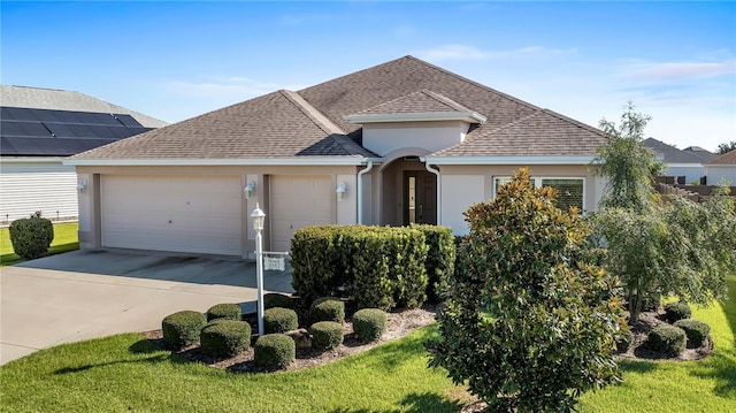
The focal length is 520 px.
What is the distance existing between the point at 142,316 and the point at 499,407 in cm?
684

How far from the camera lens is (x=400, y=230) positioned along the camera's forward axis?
32.5 ft

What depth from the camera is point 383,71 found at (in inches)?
798

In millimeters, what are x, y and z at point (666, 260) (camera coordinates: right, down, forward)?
(4549, 824, 7969)

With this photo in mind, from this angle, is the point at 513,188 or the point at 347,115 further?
the point at 347,115

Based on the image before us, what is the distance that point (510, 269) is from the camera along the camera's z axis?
5.10 metres

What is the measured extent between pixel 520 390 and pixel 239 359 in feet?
13.3

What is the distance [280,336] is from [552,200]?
417 cm

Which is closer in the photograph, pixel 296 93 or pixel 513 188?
pixel 513 188

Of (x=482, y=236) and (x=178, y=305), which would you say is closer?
(x=482, y=236)

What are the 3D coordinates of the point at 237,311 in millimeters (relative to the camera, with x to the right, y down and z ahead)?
(-2157, 1730, 8641)

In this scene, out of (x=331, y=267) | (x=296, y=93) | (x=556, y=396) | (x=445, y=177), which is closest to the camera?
(x=556, y=396)

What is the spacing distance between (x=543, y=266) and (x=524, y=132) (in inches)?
377

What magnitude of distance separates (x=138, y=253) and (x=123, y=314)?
23.3 feet

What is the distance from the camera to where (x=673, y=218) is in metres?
8.38

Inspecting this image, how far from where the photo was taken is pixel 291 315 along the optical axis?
8.29 metres

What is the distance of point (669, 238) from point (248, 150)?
11.1 m

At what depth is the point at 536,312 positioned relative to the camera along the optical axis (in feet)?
16.1

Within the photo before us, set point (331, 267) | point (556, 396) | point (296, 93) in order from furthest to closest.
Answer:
point (296, 93) > point (331, 267) > point (556, 396)

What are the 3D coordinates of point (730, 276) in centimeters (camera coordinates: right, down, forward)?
(901, 174, 1298)

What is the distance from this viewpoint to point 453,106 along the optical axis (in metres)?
14.9

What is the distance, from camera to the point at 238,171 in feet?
49.7

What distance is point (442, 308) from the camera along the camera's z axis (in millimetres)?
5840
